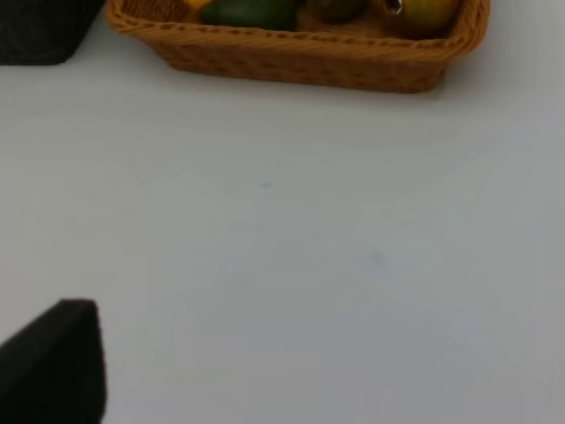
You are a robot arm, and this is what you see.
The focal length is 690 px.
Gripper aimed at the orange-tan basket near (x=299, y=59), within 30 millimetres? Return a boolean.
false
